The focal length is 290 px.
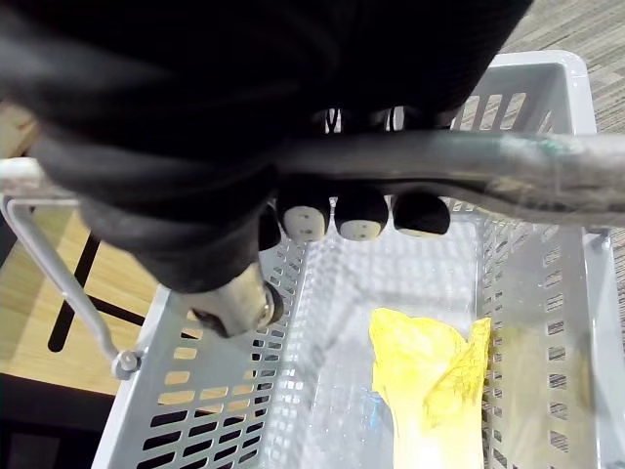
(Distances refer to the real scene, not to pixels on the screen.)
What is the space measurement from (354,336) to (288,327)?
77mm

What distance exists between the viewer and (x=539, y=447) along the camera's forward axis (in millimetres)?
145

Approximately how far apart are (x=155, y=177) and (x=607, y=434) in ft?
0.56

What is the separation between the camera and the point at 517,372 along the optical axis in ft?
0.59

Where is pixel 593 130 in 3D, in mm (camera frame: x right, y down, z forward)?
(145, -58, 146)

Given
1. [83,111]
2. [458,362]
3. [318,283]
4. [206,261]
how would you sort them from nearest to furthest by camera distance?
1. [83,111]
2. [206,261]
3. [458,362]
4. [318,283]

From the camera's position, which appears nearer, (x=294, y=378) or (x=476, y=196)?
(x=476, y=196)

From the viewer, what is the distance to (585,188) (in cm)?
6.5

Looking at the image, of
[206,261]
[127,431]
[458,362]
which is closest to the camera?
[206,261]

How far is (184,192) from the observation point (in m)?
0.05

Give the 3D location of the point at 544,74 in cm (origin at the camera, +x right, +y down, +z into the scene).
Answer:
(14.3, -10.2, 17.4)

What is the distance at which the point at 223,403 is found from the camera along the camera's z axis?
25.1 cm

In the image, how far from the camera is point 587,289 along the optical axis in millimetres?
121

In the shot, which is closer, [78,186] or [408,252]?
[78,186]

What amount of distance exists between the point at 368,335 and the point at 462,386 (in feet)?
0.32

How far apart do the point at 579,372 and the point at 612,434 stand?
0.077 ft

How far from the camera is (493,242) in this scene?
0.26m

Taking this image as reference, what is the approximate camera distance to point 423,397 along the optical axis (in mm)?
248

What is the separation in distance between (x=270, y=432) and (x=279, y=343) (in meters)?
0.09

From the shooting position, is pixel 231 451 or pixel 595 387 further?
pixel 231 451

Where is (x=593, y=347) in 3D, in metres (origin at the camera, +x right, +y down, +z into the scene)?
(0.114, 0.040, 0.115)

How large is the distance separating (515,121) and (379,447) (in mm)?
289

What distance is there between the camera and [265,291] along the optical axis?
97 millimetres
